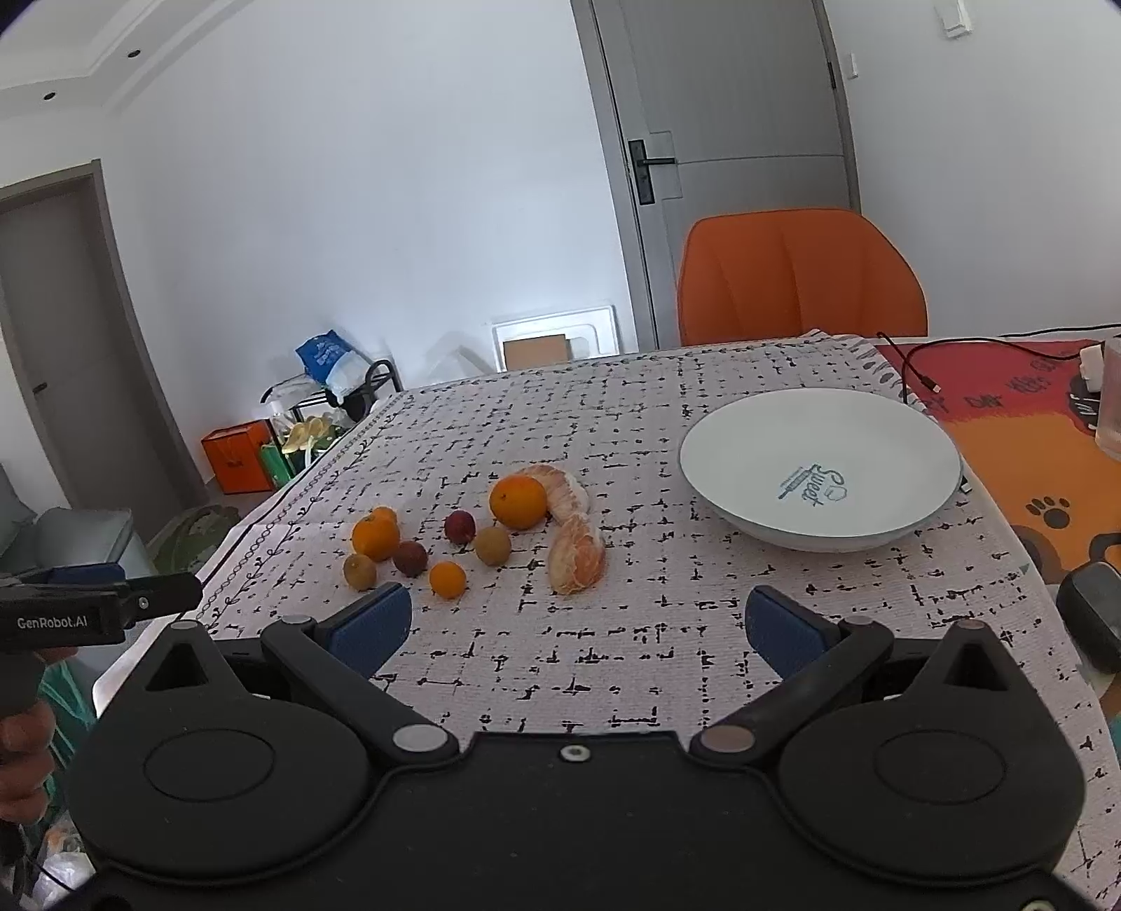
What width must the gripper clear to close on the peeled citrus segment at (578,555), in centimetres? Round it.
4 cm
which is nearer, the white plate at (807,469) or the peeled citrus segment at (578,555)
The peeled citrus segment
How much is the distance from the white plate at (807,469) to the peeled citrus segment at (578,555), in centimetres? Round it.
19 cm
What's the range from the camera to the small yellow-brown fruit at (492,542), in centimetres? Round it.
35 cm
